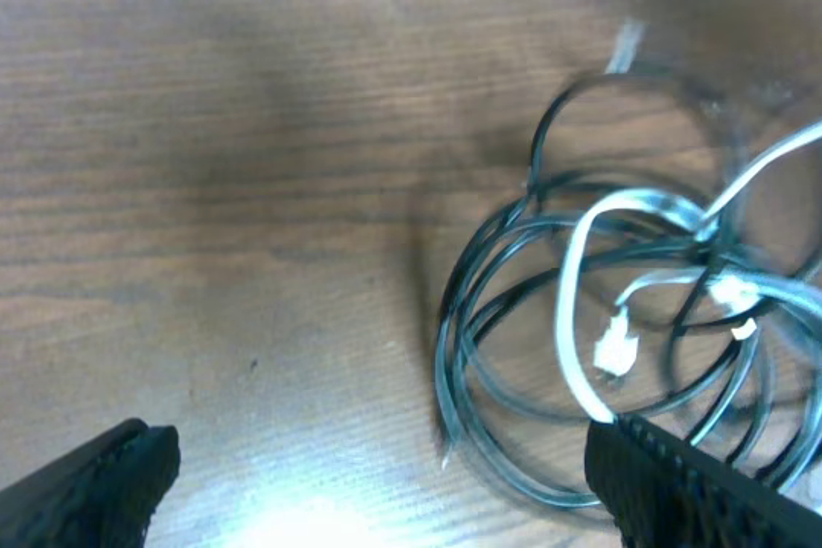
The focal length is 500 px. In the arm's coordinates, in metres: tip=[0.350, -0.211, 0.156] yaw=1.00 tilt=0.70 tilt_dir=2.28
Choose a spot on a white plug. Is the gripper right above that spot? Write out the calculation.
White plug: pixel (612, 349)
Going straight down, the gripper lands at: (306, 405)
Gap right in the picture ≈ 0.179 m
Gap up in the picture ≈ 0.033 m
Picture right, in the arm's axes = (cos(yaw), sin(yaw)) = (cos(1.00), sin(1.00)) = (0.540, 0.841)
Picture up, in the arm's axes = (-sin(yaw), cos(yaw)) = (-0.841, 0.540)
Move = gap right * picture right + gap up * picture up = 0.179 * (0.540, 0.841) + 0.033 * (-0.841, 0.540) = (0.069, 0.168) m
Goal = tip + move = (0.350, -0.211) + (0.069, 0.168) = (0.419, -0.043) m
Length of the move = sqrt(0.069^2 + 0.168^2) = 0.182 m
Lined up (within 0.02 m)? 0.182 >= 0.02, so no
